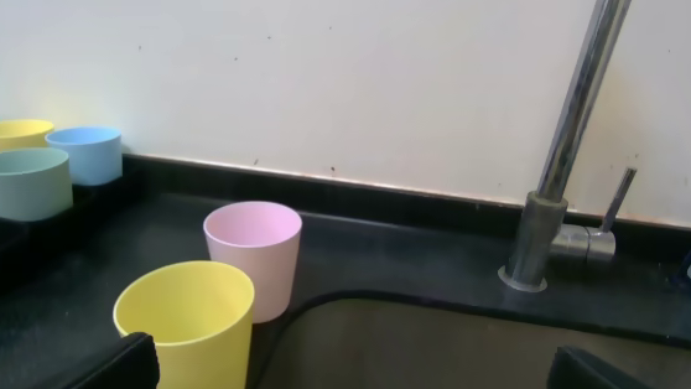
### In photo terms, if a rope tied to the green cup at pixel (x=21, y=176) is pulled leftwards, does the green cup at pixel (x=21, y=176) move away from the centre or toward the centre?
away from the centre

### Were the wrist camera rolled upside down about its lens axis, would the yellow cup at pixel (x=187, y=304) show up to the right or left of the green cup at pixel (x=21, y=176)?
left

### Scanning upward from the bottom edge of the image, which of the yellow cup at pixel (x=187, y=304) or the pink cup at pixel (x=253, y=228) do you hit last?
the pink cup

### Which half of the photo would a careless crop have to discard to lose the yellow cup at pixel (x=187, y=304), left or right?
left

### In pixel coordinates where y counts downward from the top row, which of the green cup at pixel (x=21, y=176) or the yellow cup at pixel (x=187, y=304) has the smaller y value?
the green cup

